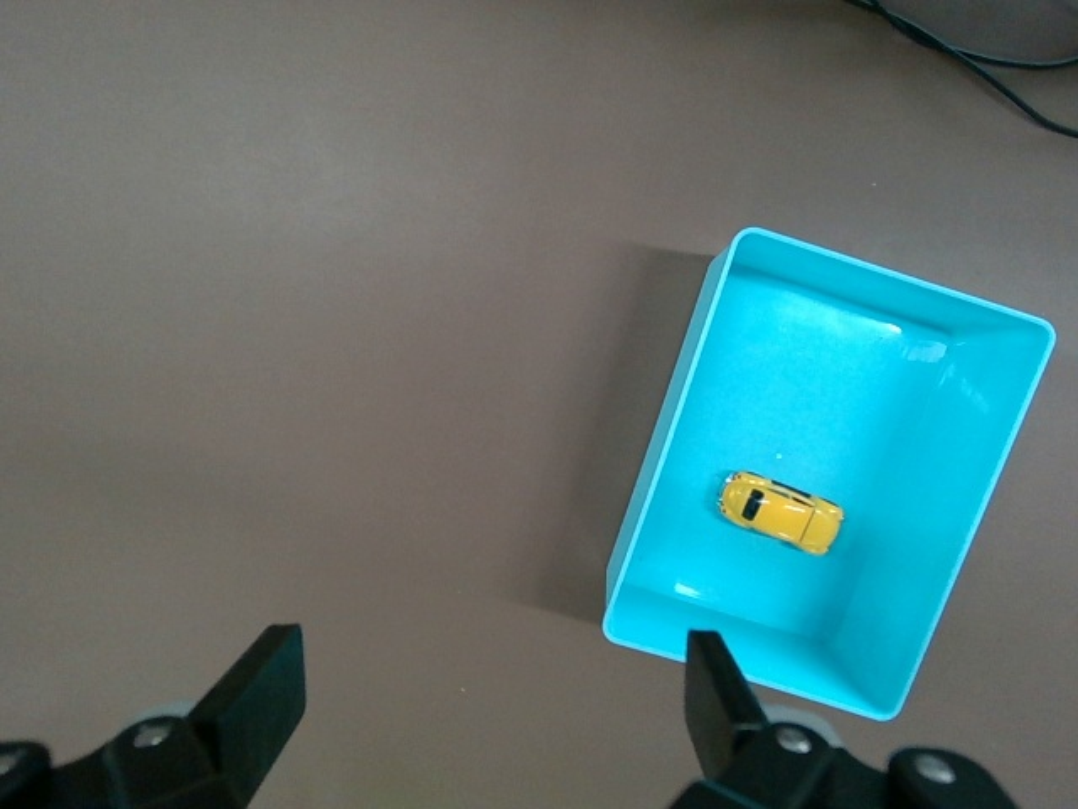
Not the length, the width: how wide is the car at pixel (782, 513) in metres?
I'd put it at 0.044 meters.
What is the maximum extent of the car at pixel (782, 513) in metres?
Roughly 0.099 meters.
Give me the range from the camera to the car at pixel (782, 513). Answer in metres.
The camera is 0.535 meters from the car at pixel (782, 513).
Tell me the distance from the camera to the bin at pixel (662, 442). Answer in metres.
Approximately 0.477 meters.
